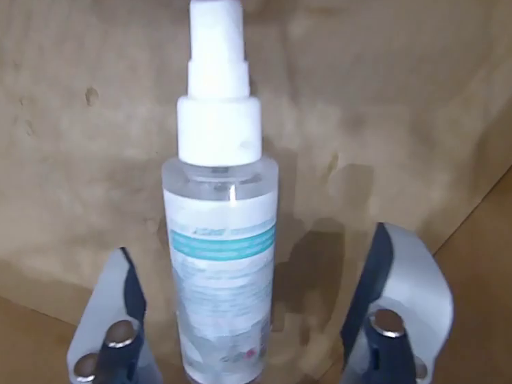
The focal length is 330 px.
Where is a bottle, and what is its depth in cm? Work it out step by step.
Location: (219, 187)
Opposite edges: (163, 195), (277, 195)
Apparent size = 277 − 163 = 114 px
Actual size ≈ 3.5 cm
Depth = focal length × actual size / apparent size = 330 × 3.5 / 114 = 10.1 cm
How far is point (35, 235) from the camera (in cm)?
15.4
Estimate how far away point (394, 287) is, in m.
0.09
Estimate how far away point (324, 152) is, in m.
0.13
